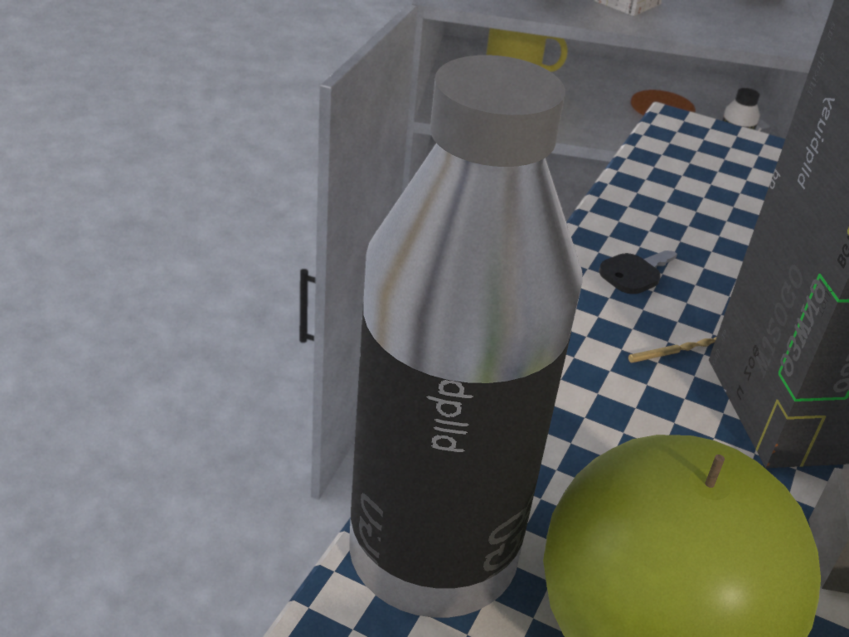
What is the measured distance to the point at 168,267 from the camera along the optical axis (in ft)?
6.554

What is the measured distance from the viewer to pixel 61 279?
1941 millimetres

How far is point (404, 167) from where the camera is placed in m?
1.490

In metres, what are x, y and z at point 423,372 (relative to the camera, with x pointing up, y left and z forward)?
(-0.014, 0.000, 0.253)

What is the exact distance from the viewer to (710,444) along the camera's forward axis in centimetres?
28.9

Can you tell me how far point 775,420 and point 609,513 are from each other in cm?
12.5

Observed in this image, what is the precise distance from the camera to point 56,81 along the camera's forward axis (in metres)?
2.553

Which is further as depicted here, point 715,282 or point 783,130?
point 783,130

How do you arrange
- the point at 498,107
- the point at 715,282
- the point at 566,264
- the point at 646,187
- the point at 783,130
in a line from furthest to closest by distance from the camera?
the point at 783,130 > the point at 646,187 > the point at 715,282 > the point at 566,264 > the point at 498,107

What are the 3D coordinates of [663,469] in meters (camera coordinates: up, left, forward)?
(-0.041, -0.065, 0.276)

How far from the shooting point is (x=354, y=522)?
315 millimetres

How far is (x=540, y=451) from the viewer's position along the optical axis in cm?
28.8

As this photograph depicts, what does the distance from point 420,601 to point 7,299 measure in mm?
1754

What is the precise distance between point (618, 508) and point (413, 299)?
0.082 m

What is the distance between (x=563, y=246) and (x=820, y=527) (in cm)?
16.4

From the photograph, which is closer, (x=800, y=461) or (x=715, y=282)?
(x=800, y=461)

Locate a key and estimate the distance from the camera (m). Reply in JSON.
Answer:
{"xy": [634, 271], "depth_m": 0.463}

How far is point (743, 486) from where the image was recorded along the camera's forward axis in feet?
0.894

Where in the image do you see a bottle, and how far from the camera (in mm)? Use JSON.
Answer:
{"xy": [463, 345], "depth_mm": 245}
